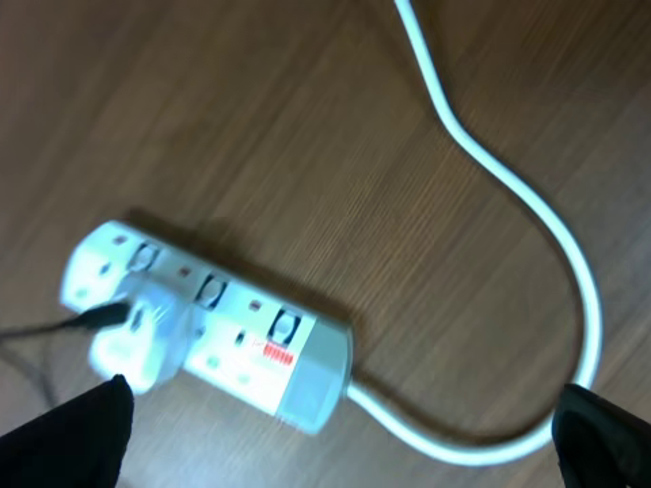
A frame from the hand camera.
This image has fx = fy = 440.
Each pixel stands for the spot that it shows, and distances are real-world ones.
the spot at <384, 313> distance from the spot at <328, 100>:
15 centimeters
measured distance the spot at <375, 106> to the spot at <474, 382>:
19 centimeters
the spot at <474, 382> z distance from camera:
27 centimeters
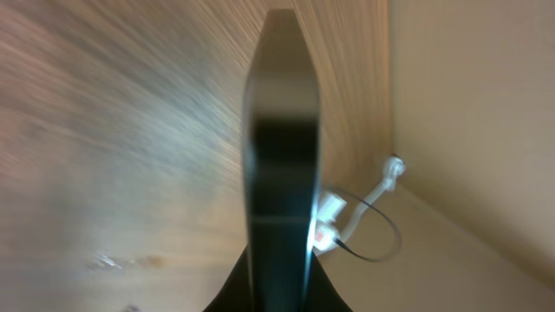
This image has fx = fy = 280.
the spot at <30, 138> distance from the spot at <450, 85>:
43 centimeters
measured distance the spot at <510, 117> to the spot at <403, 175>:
53 centimeters
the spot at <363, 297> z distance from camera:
88 centimeters
